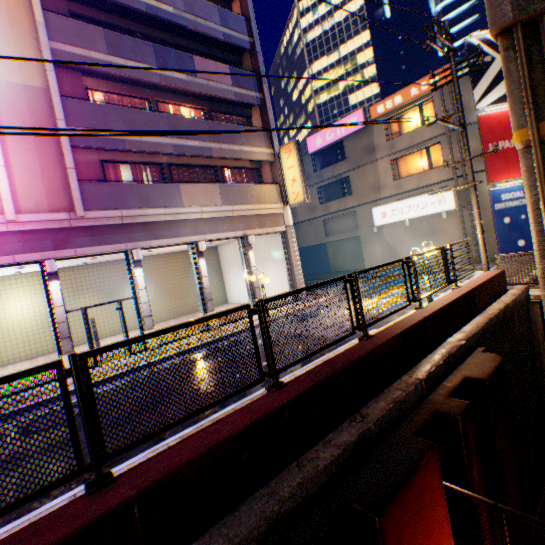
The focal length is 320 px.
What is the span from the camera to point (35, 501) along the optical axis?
525cm

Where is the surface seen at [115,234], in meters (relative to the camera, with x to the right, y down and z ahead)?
(-6.20, -1.52, 12.90)

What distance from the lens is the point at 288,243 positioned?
18710 millimetres

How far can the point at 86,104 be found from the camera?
12410 millimetres

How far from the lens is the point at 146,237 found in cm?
1365

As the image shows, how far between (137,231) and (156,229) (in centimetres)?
79

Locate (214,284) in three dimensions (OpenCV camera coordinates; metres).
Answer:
(-4.26, 0.86, 23.85)

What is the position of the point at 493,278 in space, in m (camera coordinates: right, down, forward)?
(6.96, 0.18, 9.81)

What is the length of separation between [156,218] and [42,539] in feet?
40.8

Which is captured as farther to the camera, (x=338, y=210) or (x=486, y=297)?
(x=338, y=210)

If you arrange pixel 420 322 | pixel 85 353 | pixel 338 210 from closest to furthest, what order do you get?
pixel 85 353
pixel 420 322
pixel 338 210

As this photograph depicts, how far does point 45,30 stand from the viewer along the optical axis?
38.1 feet

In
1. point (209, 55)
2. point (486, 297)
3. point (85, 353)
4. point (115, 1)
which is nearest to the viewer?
point (85, 353)

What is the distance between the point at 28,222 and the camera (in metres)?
11.1

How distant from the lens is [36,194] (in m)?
11.4

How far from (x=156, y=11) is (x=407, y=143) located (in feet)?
55.9

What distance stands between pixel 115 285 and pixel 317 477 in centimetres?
1876

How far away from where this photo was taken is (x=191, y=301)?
2263 cm

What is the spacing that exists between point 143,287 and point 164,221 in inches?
118

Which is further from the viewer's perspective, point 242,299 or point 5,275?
point 242,299

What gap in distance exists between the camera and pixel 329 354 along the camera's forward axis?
927 cm

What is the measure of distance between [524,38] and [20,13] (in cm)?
1625
